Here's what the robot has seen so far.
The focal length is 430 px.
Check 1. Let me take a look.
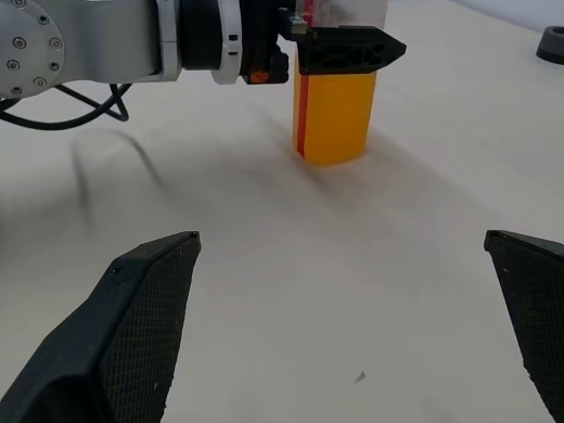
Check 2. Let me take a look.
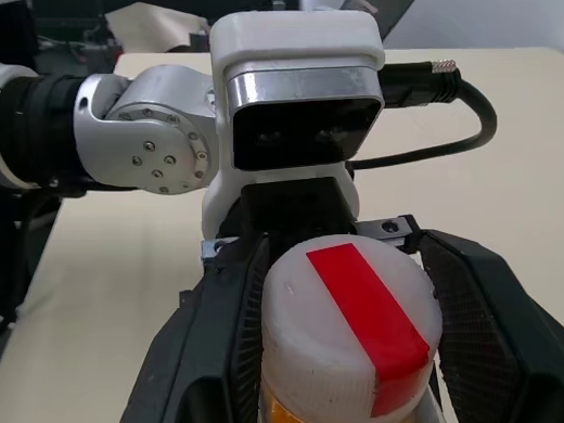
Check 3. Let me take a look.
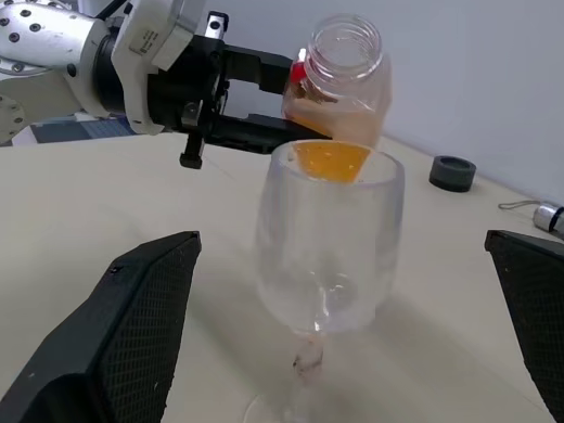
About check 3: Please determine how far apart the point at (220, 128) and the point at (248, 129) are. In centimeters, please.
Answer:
1.7 cm
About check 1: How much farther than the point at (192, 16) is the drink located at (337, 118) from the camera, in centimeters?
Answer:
7.8 cm
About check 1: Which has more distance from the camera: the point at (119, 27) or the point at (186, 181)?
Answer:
the point at (186, 181)
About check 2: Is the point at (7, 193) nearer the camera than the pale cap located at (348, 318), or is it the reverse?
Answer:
the pale cap located at (348, 318)
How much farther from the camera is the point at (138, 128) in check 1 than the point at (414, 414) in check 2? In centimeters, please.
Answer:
30.9 cm
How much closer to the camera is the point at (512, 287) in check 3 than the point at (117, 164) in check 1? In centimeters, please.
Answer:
26.7 cm
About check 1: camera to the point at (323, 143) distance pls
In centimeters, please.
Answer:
34.2 cm
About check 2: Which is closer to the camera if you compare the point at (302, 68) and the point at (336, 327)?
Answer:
the point at (336, 327)
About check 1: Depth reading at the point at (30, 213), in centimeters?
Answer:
30.8 cm
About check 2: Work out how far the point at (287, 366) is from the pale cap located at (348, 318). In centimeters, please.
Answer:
1.4 cm
